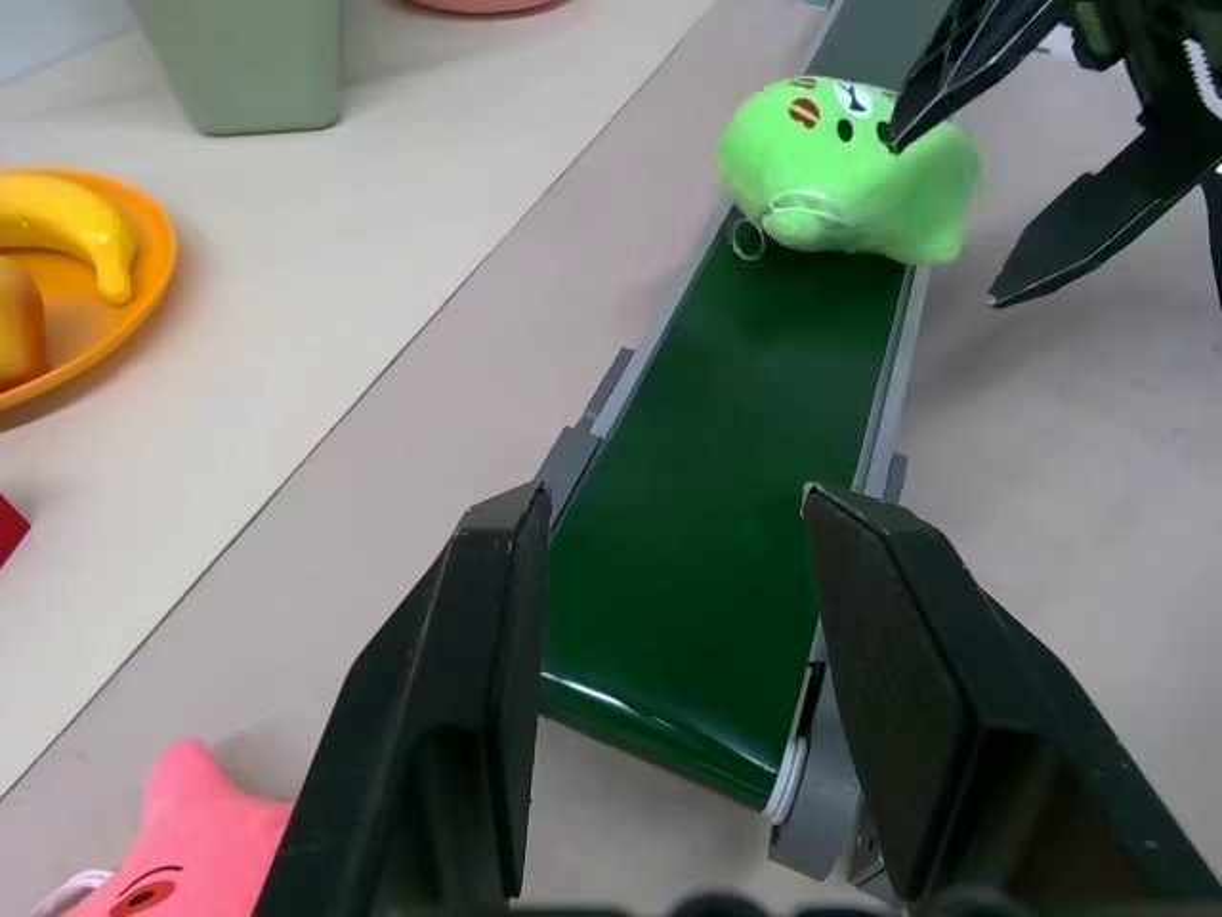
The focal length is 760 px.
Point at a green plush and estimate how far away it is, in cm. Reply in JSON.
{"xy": [812, 176], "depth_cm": 27.4}
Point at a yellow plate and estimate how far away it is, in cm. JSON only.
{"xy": [86, 329], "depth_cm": 35.6}
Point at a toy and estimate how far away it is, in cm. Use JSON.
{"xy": [48, 211], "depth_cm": 36.7}
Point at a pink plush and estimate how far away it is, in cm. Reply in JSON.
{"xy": [201, 854], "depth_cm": 17.7}
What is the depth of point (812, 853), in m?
0.175
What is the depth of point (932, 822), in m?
0.067
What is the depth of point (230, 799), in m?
0.196
